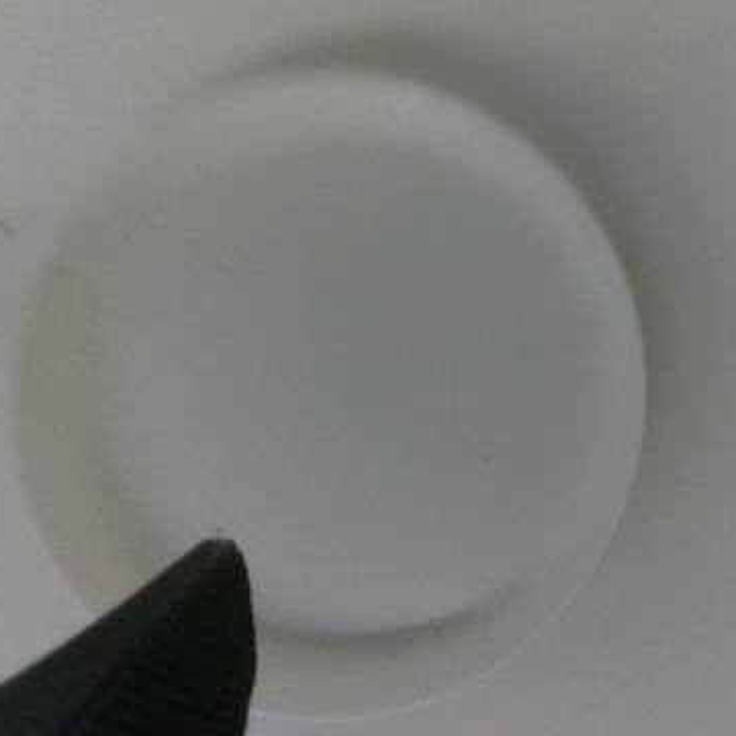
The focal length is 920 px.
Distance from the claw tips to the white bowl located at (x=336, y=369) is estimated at 16.9 cm.
